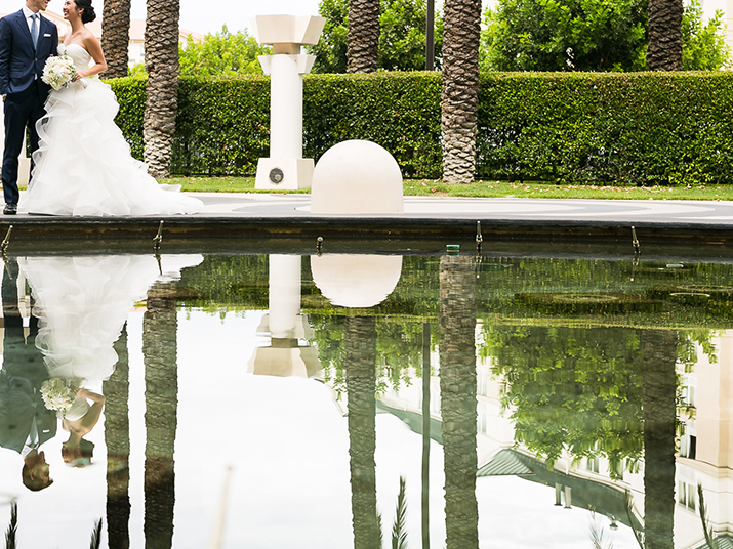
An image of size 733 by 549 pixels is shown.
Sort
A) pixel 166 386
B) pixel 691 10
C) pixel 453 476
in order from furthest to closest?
1. pixel 691 10
2. pixel 166 386
3. pixel 453 476

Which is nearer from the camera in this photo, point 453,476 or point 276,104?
point 453,476

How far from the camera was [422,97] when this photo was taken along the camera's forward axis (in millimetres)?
20517

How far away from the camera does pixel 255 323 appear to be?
5603 mm

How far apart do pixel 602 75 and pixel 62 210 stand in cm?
1248

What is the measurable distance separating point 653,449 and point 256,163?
18.9 m

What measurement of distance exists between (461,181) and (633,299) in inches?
512

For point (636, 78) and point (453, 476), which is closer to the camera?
point (453, 476)

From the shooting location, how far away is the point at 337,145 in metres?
11.5

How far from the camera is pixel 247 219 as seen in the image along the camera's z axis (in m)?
9.62

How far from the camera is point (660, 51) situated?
816 inches

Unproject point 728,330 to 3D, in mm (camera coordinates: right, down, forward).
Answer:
(1854, 285, 5490)

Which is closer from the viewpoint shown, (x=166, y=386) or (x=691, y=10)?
(x=166, y=386)

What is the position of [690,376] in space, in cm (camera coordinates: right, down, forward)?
(132, 41, 435)

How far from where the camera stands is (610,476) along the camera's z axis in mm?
3057

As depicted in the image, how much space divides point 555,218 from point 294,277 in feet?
11.1

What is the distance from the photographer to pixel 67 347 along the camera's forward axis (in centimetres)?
470

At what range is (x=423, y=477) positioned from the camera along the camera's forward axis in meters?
3.00

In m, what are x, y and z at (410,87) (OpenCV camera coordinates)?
(0.86, -3.67, 20.58)

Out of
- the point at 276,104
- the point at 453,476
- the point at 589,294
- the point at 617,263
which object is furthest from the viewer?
the point at 276,104

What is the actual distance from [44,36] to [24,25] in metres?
0.21

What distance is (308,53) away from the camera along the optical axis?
20.0 meters

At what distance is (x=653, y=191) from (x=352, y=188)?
878 cm
